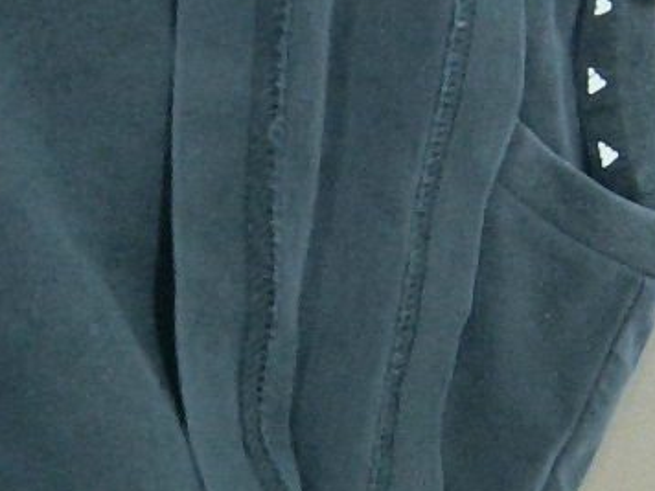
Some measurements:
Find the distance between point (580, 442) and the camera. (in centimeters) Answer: 21.8
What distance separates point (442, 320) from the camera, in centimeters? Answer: 20.5
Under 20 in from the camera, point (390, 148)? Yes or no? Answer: Yes
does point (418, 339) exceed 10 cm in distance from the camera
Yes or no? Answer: Yes
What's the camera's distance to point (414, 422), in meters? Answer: 0.205
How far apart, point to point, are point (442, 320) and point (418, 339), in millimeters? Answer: 8
